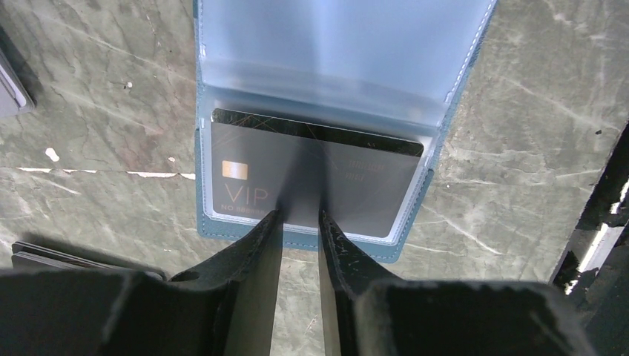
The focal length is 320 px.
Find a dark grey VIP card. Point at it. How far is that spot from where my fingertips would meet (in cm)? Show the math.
Where the fingertips would meet: pixel (300, 217), depth ≈ 14.9 cm
Dark grey VIP card: pixel (289, 163), depth ≈ 13.7 cm
Ahead = object depth − fingertip depth = 13.7 − 14.9 = -1.2 cm
Right of the fingertips ≈ -0.4 cm
Down from the fingertips ≈ -2.4 cm
Distance = √(ahead² + right² + down²) = √((-1.2)² + (-0.4)² + (-2.4)²) = 2.7 cm
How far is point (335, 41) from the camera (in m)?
0.113
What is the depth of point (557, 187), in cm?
14.3
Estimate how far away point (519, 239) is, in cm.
15.9
